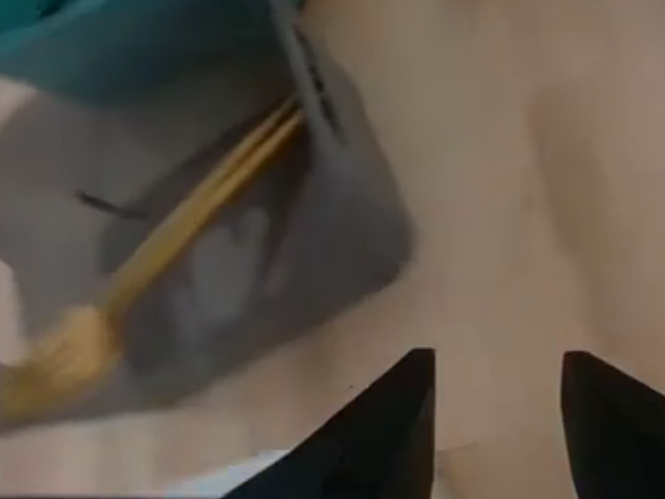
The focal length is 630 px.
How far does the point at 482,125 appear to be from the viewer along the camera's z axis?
0.269 m

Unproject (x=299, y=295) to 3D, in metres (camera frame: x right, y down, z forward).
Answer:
(-0.013, 0.019, 0.271)

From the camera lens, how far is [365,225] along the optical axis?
253 millimetres

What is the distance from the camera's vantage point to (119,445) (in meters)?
0.331

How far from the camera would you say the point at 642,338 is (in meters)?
0.212

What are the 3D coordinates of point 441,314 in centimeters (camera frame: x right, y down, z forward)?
(4.5, 2.7, 25.7)

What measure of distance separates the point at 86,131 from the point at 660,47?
0.321m

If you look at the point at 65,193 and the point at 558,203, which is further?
the point at 65,193

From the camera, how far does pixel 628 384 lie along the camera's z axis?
0.275ft

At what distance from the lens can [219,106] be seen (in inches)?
14.01

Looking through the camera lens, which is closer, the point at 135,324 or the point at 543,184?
the point at 543,184

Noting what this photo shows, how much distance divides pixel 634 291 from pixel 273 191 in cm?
17.7

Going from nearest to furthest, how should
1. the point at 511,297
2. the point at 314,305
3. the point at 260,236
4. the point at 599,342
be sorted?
1. the point at 599,342
2. the point at 511,297
3. the point at 314,305
4. the point at 260,236

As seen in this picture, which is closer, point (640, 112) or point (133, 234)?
point (640, 112)

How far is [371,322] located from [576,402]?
0.184 m

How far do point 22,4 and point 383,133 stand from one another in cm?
26.3

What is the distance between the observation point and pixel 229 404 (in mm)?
302

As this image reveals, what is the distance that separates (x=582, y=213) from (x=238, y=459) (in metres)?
0.184

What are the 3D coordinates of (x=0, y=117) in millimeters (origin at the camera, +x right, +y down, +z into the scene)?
(-210, -85, 457)

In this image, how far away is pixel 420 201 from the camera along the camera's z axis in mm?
276

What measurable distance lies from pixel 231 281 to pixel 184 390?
2.18 inches

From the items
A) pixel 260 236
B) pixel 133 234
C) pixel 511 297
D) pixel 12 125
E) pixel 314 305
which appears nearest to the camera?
pixel 511 297

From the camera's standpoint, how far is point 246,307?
1.016ft
